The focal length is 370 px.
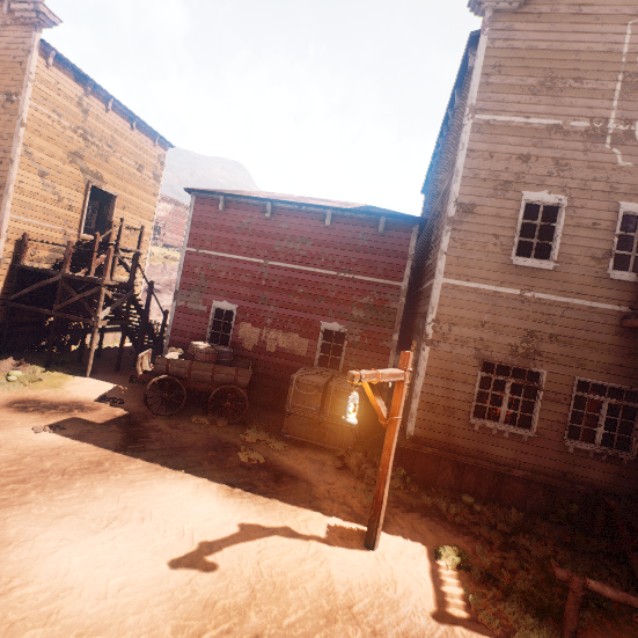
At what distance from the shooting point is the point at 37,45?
1207cm

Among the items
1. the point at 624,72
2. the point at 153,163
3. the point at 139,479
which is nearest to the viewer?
the point at 139,479

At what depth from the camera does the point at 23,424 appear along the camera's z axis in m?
8.35

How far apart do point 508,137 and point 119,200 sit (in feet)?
54.2

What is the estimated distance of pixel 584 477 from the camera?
860 cm

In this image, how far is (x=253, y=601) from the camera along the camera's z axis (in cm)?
490

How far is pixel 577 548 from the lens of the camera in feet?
25.6

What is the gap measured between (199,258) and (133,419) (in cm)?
595

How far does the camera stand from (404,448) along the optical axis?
10.1m

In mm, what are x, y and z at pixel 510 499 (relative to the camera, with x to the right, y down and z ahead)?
(4426, 4172, 8955)

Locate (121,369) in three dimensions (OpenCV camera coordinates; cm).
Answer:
(-768, 194, 1418)

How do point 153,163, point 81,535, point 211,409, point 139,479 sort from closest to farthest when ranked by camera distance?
1. point 81,535
2. point 139,479
3. point 211,409
4. point 153,163

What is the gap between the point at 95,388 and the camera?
11.6 meters

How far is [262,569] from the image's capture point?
18.0 ft

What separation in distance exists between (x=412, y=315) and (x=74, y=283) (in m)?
14.1

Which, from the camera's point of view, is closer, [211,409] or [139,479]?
[139,479]

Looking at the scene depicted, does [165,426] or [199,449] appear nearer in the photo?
[199,449]

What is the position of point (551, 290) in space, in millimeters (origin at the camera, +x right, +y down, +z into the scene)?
(5315, -688, 8650)

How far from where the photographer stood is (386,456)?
20.9 feet

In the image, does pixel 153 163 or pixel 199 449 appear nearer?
pixel 199 449

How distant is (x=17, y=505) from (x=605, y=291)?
11917 millimetres

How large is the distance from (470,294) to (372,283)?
3.79m

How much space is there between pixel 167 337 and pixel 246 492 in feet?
25.5
